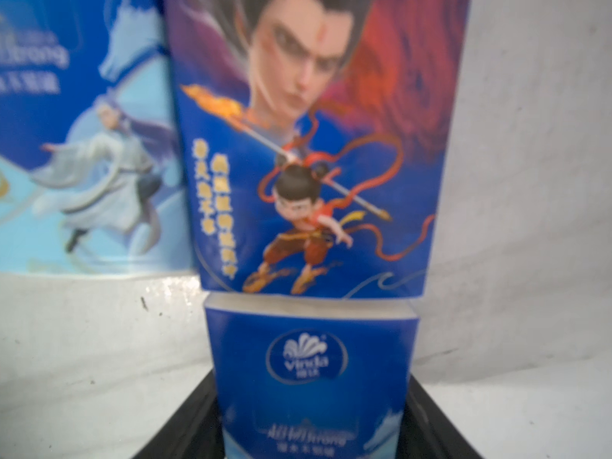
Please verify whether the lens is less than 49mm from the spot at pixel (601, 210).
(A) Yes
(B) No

B

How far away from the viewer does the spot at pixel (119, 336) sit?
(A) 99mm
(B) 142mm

A

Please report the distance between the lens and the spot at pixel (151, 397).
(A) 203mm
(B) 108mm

B

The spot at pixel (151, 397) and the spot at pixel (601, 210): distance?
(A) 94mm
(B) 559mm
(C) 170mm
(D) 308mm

C

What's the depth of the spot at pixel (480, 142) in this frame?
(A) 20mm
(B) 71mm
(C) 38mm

B

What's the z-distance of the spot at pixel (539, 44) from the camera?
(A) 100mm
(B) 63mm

B

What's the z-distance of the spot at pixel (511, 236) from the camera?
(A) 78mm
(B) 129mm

A

